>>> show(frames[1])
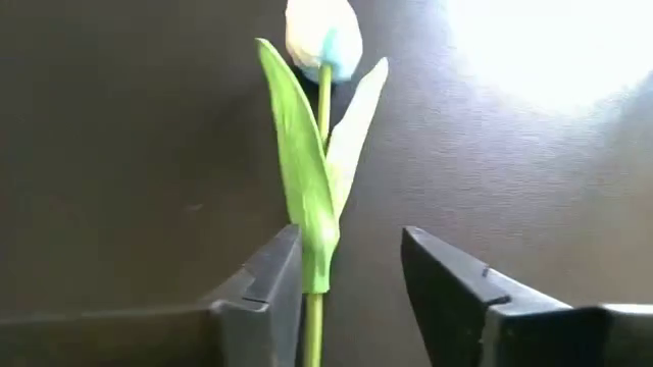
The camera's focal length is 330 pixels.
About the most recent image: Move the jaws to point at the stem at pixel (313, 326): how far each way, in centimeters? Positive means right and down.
[-2, +2]
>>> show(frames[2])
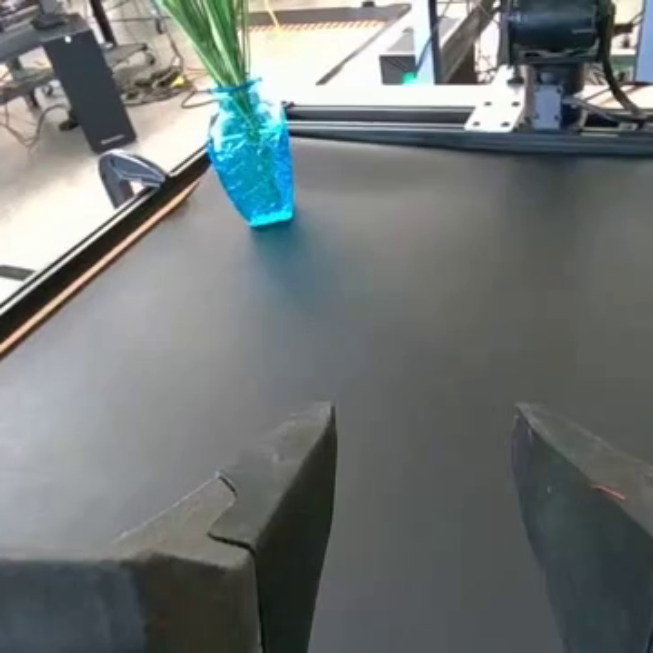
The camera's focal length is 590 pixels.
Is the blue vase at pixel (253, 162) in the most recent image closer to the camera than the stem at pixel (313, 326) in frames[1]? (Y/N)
N
